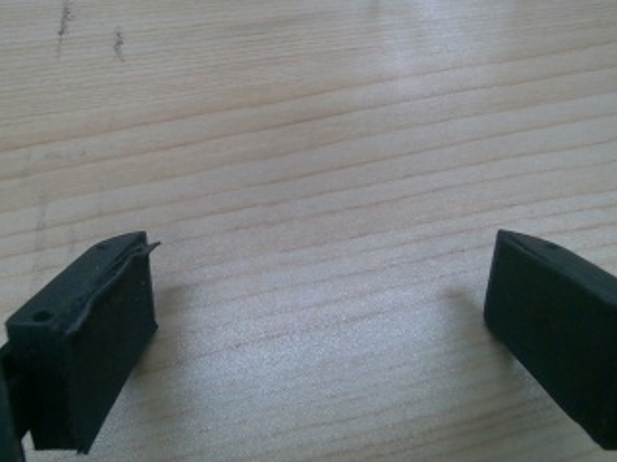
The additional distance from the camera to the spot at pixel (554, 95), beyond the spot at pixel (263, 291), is 38 mm.
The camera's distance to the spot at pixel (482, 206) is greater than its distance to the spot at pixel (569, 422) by 25 mm.
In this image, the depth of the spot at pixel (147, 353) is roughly 99 mm.
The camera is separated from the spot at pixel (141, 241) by 85 mm.
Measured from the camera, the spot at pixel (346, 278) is 111 mm away.
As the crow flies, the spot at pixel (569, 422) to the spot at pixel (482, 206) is 57 mm.
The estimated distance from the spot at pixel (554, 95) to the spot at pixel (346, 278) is 99 mm.
